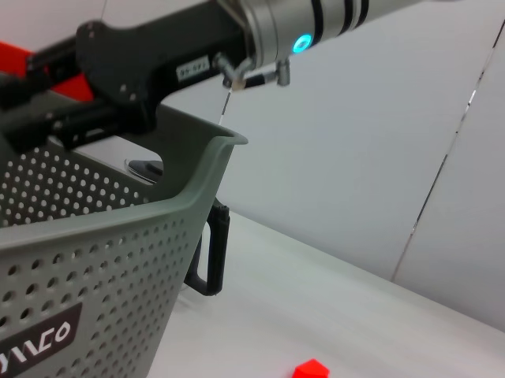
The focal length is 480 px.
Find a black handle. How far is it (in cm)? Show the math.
Position in the image: (215, 255)
Edge pixels: (200, 293), (229, 213)
Size in pixels = sqrt((229 - 200)^2 + (293 - 213)^2) = 85 px
Physical size ≈ 8.5 cm
Distance from the camera = focal length * physical size / size in pixels = 480 * 8.5 / 85 = 48.0 cm
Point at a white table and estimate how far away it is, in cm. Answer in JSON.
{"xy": [339, 316], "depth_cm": 59.9}
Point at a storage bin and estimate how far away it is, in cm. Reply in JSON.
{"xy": [103, 268], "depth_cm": 22.0}
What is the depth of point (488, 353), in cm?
65.0
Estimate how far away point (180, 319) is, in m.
0.463
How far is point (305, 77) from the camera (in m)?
0.834
